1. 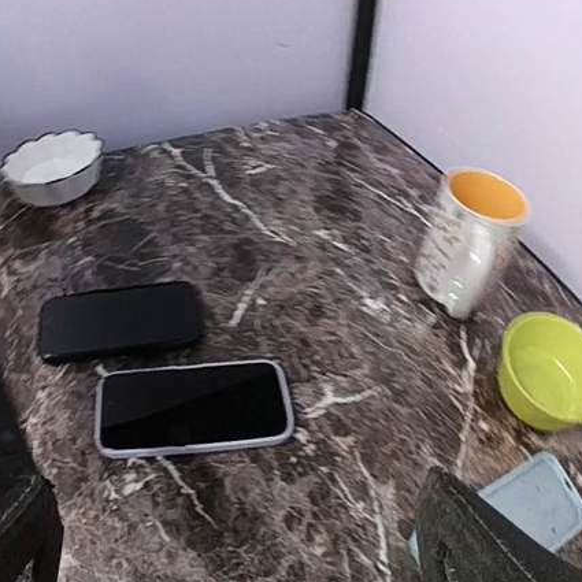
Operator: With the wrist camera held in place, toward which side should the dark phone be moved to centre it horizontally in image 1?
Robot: right
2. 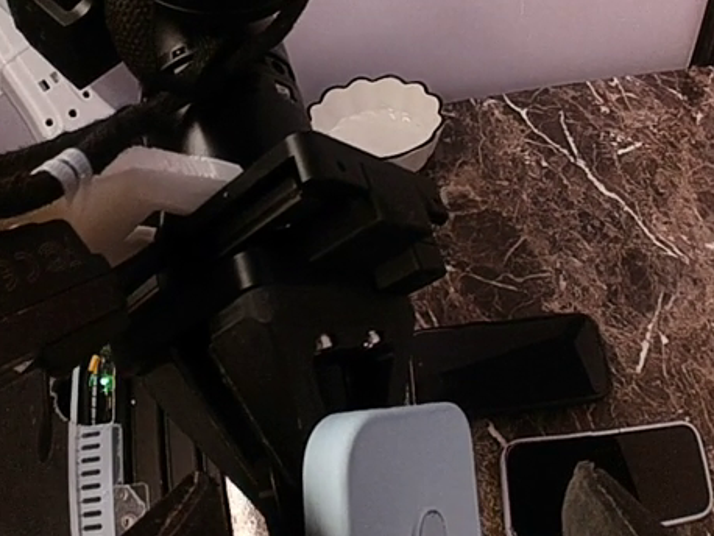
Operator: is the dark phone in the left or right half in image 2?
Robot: right
